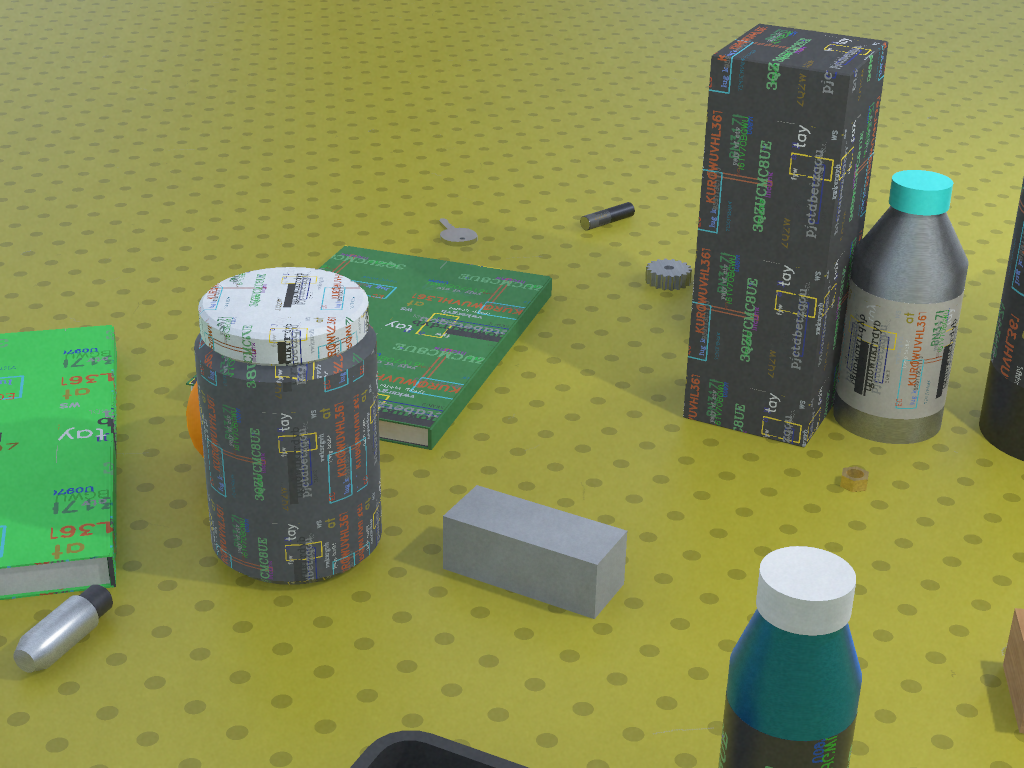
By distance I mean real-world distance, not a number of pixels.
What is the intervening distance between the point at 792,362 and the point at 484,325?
0.20 meters

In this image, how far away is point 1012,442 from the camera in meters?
0.79

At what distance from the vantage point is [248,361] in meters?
0.62

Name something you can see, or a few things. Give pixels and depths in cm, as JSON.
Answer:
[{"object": "key", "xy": [456, 235], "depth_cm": 103.6}, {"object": "jar", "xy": [289, 423], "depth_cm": 63.3}]

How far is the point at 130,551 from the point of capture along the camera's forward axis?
698mm

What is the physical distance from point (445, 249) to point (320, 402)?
40.4 centimetres

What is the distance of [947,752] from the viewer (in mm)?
586

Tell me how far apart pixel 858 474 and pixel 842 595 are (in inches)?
11.98

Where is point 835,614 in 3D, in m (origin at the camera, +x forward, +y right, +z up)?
(0.469, 0.100, -0.071)

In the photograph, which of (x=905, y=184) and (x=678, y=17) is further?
(x=678, y=17)

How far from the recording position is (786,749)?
1.587ft

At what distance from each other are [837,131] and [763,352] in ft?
0.41

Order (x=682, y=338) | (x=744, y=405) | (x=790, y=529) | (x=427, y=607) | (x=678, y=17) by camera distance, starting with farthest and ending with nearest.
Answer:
(x=678, y=17) → (x=682, y=338) → (x=744, y=405) → (x=790, y=529) → (x=427, y=607)

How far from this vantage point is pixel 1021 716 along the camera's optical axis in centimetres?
59.6

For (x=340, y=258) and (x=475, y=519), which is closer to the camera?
(x=475, y=519)

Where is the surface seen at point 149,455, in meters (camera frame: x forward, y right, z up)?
(0.775, -0.185, -0.037)

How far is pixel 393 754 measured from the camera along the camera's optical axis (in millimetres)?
558

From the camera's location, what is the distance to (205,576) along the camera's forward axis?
0.68 metres
